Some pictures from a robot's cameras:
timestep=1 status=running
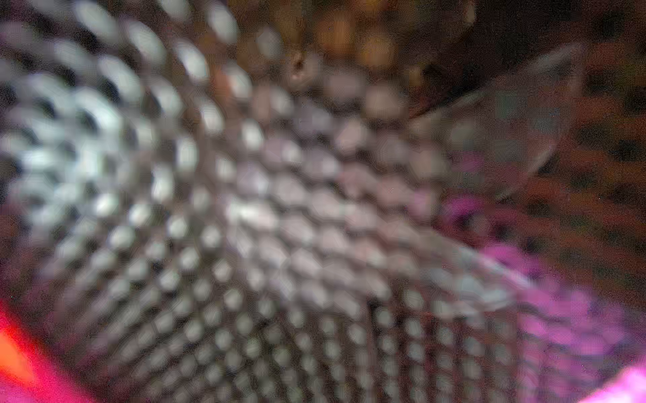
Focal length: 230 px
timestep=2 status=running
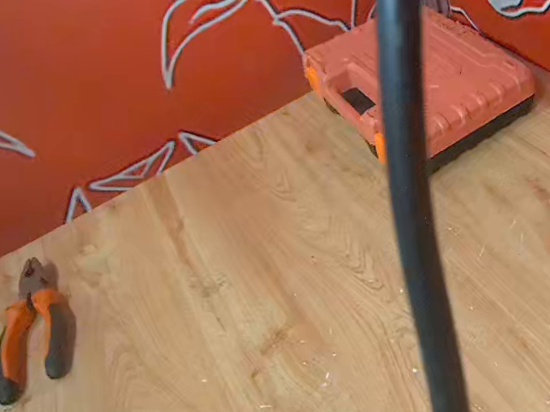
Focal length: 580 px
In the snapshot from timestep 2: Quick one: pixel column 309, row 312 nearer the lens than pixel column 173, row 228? yes
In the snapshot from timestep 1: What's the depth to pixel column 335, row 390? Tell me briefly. Approximately 0.059 metres.
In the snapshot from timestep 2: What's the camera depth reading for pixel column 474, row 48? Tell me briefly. It's 0.651 metres away.
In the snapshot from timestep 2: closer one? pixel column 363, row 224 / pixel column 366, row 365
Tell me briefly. Pixel column 366, row 365, it seems.
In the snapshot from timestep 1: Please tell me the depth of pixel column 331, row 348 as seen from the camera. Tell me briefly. Looks like 0.064 metres.
